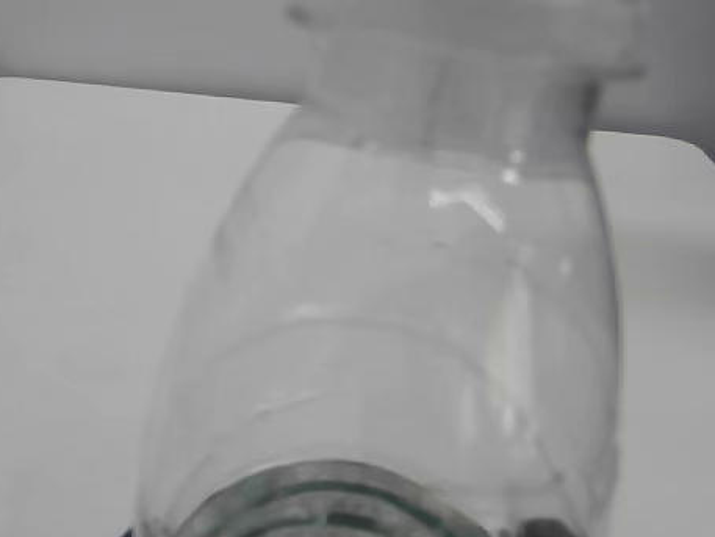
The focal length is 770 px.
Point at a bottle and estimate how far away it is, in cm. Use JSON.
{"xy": [332, 364], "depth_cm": 32.6}
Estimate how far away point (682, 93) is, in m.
0.641
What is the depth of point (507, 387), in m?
0.331
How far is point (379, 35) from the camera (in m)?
0.628
